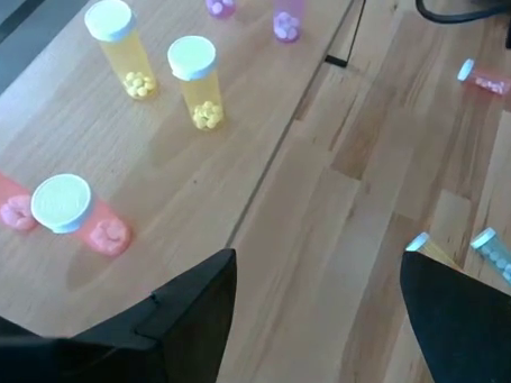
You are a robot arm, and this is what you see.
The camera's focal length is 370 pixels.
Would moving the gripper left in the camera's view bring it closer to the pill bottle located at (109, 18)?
Yes
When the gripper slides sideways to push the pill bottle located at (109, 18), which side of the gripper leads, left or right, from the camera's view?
Left
